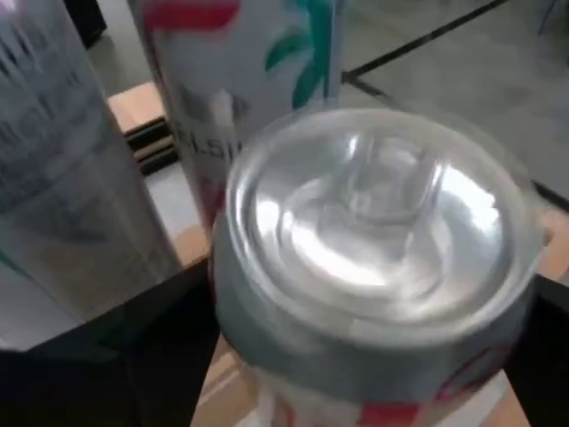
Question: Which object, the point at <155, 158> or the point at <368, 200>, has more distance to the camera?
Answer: point at <155, 158>

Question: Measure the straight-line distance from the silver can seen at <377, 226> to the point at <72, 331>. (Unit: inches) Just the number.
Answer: 2.2

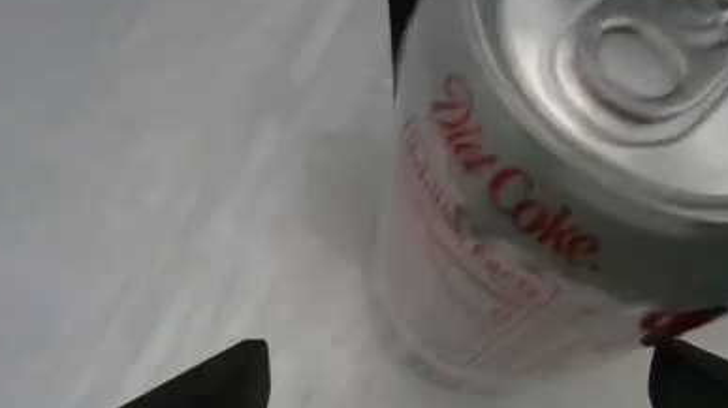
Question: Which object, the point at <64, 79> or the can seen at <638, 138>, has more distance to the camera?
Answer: point at <64, 79>

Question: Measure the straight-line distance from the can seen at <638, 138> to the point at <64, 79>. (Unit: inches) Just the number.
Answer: 7.6

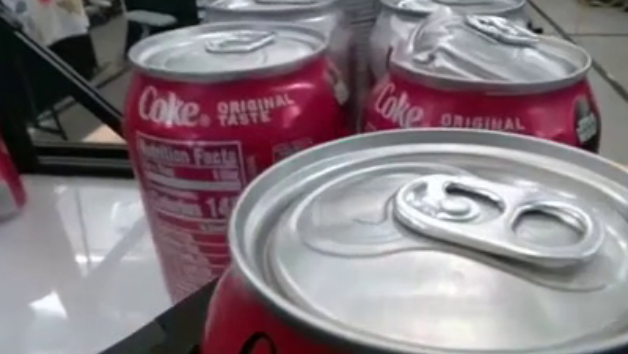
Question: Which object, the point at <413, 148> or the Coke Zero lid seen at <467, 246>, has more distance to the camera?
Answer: point at <413, 148>

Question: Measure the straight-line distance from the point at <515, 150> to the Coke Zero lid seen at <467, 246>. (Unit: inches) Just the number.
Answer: 1.3

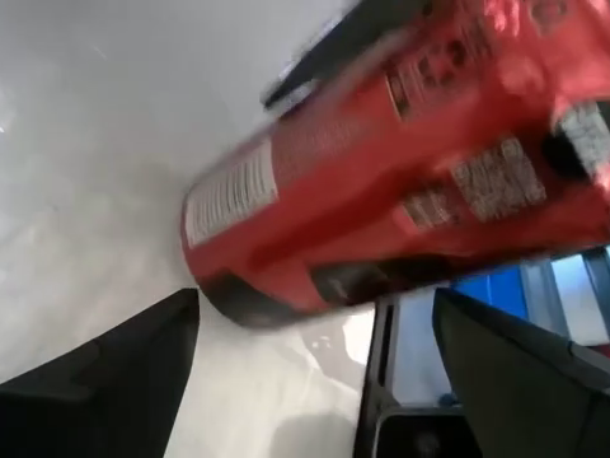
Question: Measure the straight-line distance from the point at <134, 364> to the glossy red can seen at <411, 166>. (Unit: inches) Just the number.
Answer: 2.6

